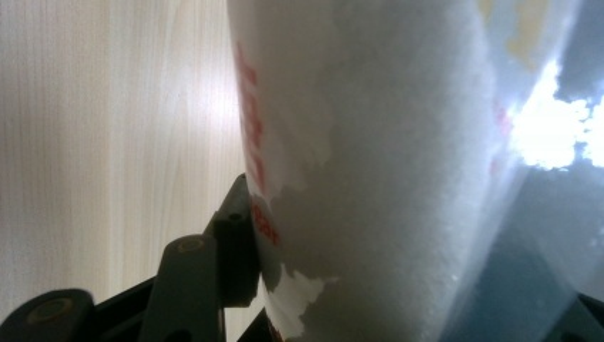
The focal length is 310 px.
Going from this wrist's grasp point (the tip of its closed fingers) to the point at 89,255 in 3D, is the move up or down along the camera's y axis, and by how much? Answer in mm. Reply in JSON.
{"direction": "down", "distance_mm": 40}

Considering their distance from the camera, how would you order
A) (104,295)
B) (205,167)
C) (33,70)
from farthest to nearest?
(205,167) → (104,295) → (33,70)

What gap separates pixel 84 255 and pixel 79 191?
0.118 ft

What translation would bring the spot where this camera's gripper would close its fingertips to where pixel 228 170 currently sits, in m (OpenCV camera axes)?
(-0.082, -0.007, 0.198)

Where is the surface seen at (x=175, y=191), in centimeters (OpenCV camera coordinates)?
(-9.5, 1.6, 23.4)

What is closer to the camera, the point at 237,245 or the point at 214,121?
the point at 237,245

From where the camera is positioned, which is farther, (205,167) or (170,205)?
(205,167)

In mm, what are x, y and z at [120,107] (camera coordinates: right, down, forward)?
(-104, -36, 176)

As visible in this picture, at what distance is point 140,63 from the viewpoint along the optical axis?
188 millimetres

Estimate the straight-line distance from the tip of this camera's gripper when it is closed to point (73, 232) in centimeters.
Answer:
13.5

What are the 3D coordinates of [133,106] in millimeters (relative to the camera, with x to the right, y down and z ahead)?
(-101, -39, 185)

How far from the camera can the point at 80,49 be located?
0.494 feet

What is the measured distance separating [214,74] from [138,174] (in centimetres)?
11.5

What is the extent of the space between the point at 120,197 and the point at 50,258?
0.047 m

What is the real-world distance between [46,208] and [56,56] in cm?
7.0

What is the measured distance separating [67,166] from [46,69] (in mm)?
45

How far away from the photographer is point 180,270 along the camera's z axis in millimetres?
62

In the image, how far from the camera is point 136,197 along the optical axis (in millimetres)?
197

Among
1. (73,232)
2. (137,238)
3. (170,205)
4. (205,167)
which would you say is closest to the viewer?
(73,232)

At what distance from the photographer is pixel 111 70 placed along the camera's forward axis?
0.169 meters

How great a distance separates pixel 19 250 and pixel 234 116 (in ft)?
0.679

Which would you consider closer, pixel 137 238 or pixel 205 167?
pixel 137 238

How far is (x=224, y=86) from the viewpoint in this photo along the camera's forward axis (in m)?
0.285

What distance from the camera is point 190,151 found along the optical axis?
0.247 m

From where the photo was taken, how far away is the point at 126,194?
0.189 metres

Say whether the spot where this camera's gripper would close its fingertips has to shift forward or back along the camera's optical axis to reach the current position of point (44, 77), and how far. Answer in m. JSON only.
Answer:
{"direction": "forward", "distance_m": 0.024}

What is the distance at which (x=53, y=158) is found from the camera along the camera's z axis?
0.470 feet
